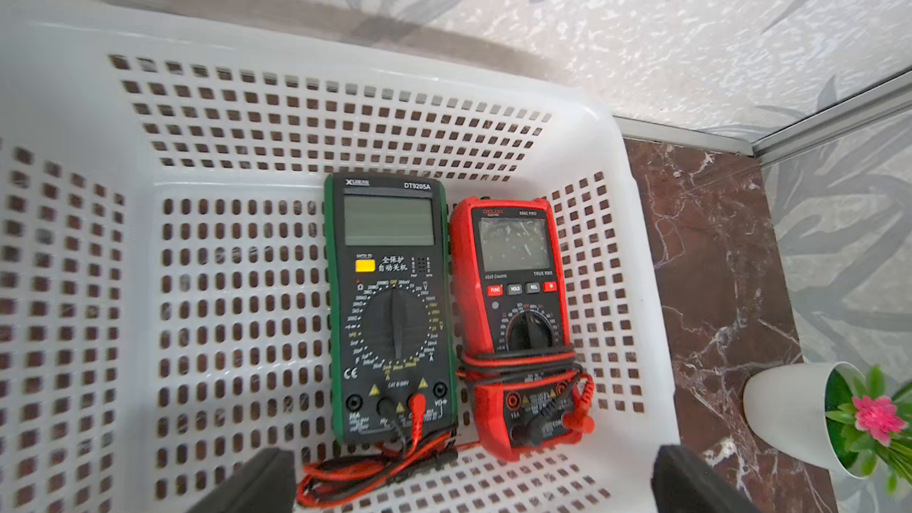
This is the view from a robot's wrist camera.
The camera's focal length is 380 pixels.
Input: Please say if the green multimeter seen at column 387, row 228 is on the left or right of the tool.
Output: The lateral correction needed for the green multimeter seen at column 387, row 228 is to the left.
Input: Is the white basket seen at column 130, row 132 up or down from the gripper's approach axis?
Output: For pointing at the white basket seen at column 130, row 132, the required vertical shift in the gripper's frame is up.
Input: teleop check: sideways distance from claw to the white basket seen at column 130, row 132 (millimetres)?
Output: Measured sideways from the fingers, the position of the white basket seen at column 130, row 132 is 188 mm left.
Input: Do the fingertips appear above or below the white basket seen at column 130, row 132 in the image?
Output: In the image, the fingertips are below the white basket seen at column 130, row 132.
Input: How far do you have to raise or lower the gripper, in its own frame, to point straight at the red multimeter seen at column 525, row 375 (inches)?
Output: In the gripper frame, the vertical correction needed to align with the red multimeter seen at column 525, row 375 is 3.7 in down.
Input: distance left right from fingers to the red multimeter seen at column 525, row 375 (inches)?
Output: The off-center distance of the red multimeter seen at column 525, row 375 from the gripper centerline is 1.4 in right.
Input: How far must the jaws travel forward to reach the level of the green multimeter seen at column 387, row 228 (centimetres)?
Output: To be level with the green multimeter seen at column 387, row 228, the gripper must still advance 18.5 cm.
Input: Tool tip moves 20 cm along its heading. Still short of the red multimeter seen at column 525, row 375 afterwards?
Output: no
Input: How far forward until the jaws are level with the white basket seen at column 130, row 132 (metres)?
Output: The approach depth from the fingertips to the white basket seen at column 130, row 132 is about 0.151 m.
